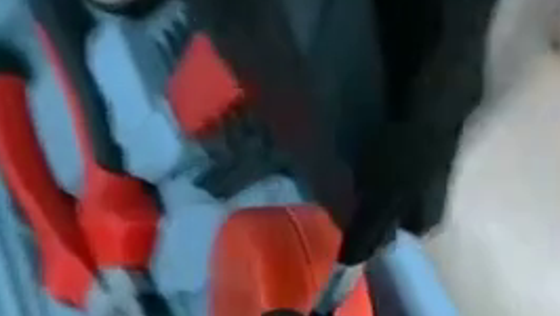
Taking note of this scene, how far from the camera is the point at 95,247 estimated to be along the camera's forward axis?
0.203m

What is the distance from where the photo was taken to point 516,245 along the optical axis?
14.8 cm

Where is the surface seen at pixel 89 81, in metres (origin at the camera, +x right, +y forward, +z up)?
(-0.059, 0.215, 0.023)

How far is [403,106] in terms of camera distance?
91mm

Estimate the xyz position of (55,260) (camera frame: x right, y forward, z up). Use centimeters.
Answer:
(-6.9, 20.9, -3.2)

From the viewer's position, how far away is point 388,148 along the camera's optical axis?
9.3 centimetres

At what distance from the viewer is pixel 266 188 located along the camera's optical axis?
174 millimetres

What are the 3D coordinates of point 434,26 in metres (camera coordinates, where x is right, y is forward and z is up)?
(0.019, 0.087, 0.016)

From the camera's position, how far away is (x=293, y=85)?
8.8cm

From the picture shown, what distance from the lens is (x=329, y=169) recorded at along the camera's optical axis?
9.5 centimetres

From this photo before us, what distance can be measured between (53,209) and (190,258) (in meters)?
0.056

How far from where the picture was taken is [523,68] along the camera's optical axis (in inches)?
6.05

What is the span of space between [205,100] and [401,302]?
7.4cm

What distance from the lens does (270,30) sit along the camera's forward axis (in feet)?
0.278
